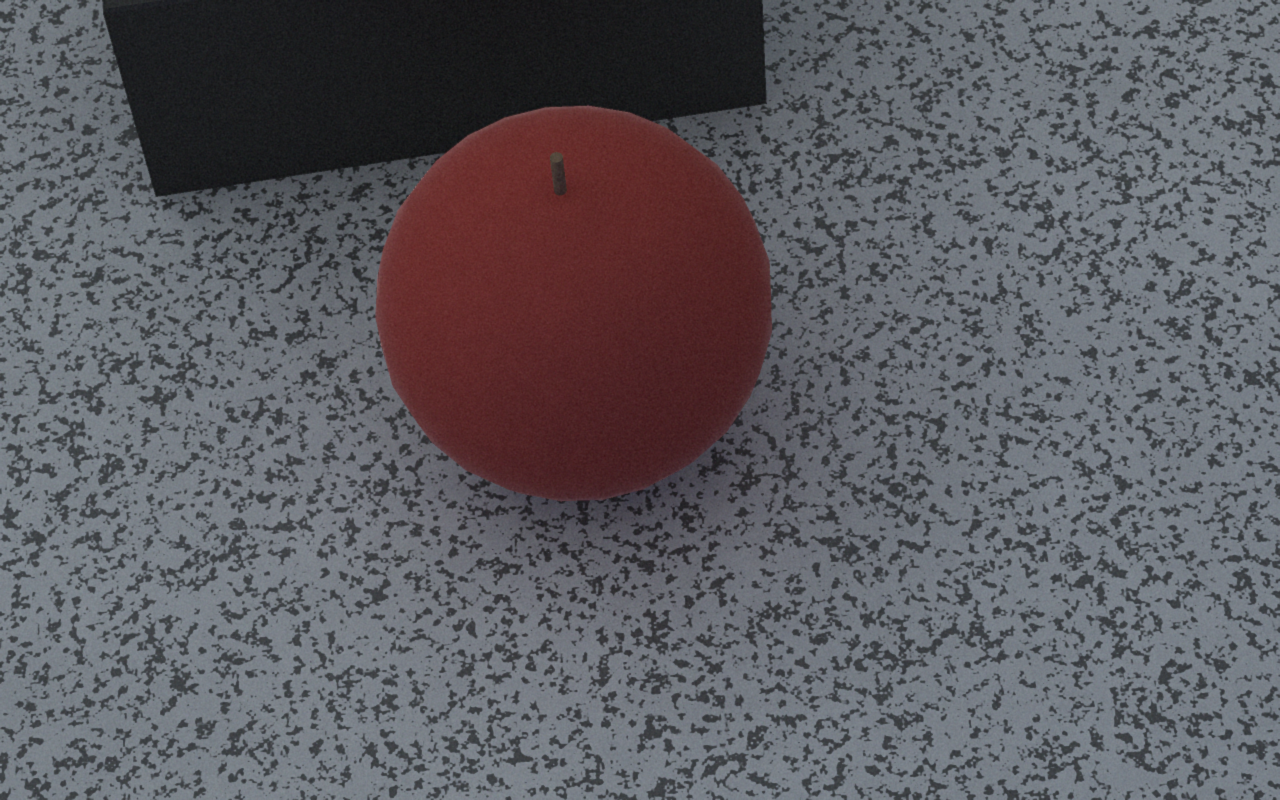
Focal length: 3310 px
point (410, 217) distance from lens (cm) = 65
point (658, 754) distance from lens (cm) = 65
point (768, 395) distance from lens (cm) = 70
point (618, 447) distance from lens (cm) = 64
